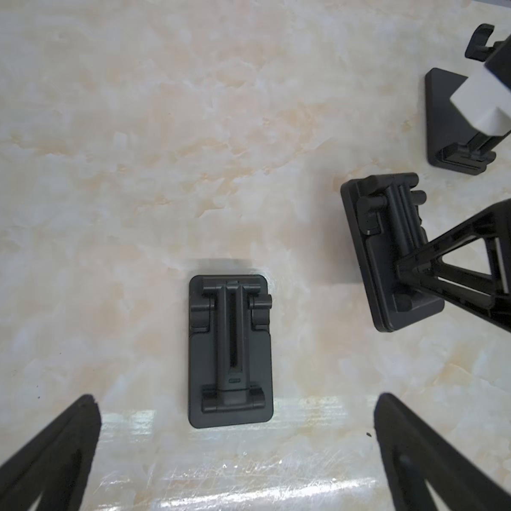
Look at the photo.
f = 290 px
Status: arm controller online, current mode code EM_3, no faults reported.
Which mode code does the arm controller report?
The arm controller reports mode code EM_3.
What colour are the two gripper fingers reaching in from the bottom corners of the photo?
Black
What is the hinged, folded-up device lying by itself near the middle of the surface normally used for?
Propping up a phone or tablet
What is the projected distance from the fingertips to the folded stand at x=229, y=351 along the approach direction? I need it in centimeters. A rough figure will do. Answer in a sentence.
In the pointing direction, the distance still to close between the jaws and the folded stand at x=229, y=351 is 11 centimeters.
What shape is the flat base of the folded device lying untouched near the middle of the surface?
It is a rectangle with rounded corners.
